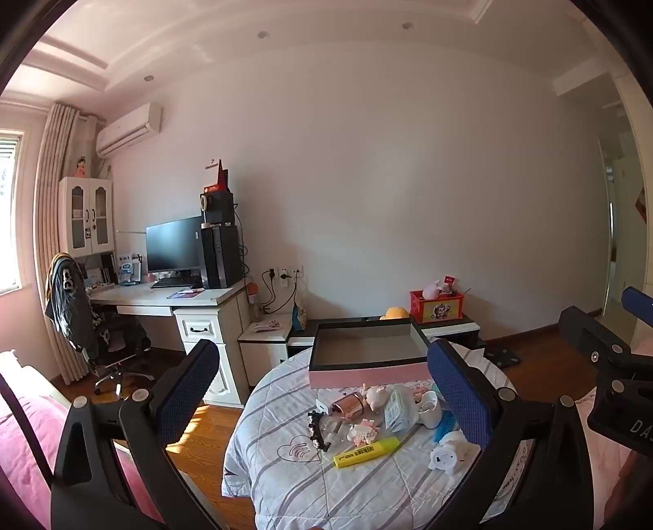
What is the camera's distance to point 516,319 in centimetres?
164.7

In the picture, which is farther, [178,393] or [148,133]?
[148,133]

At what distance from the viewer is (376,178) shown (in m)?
1.585

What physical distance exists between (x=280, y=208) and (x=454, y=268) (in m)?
1.293

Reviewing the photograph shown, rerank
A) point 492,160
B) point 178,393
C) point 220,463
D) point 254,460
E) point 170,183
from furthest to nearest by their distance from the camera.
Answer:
point 170,183 → point 492,160 → point 220,463 → point 254,460 → point 178,393

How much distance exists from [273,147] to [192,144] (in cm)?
70.0

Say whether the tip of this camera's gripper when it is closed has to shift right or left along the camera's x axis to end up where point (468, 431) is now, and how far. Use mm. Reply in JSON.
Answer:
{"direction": "right", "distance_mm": 57}

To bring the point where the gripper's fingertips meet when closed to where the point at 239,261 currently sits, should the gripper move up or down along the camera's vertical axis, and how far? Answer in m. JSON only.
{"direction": "up", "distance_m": 0.083}

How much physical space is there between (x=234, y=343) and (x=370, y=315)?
36.72 inches

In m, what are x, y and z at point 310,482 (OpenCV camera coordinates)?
(-0.015, 0.299, 0.256)

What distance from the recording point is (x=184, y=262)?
1.596 meters

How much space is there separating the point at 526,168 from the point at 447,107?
0.853m

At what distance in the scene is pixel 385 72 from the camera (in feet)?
4.731

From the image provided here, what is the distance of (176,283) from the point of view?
5.181 feet

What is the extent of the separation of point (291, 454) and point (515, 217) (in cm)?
211.4

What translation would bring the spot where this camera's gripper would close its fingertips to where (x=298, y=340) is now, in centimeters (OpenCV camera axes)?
(-13.5, 39.1, 132.3)

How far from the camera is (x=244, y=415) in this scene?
16.25 inches

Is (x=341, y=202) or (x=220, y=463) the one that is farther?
(x=341, y=202)

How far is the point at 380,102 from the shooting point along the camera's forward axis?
4.903ft

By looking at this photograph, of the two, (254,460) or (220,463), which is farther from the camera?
(220,463)

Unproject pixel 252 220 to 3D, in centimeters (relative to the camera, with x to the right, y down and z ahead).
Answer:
(-47.5, -33.4, 168.3)

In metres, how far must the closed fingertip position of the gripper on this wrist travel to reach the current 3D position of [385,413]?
0.345

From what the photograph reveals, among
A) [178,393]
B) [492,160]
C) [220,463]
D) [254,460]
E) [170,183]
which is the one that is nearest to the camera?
[178,393]

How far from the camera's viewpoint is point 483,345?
4.306ft

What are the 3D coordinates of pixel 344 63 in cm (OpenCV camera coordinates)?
(17.7, -158.2, 145.1)

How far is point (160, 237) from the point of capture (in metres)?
1.586

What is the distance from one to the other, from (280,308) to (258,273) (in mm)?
290
